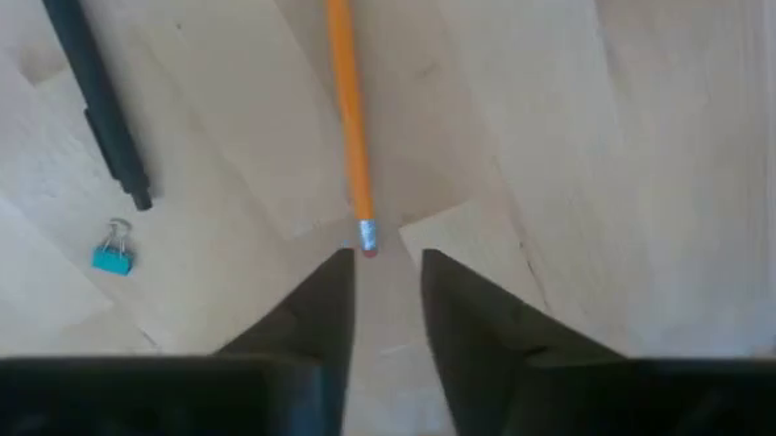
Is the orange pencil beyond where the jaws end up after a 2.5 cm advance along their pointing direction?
Yep.
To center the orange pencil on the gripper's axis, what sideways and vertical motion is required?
1.7 cm left, then 6.7 cm up.
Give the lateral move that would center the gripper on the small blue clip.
11.7 cm left.
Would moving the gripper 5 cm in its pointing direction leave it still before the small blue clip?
Yep.
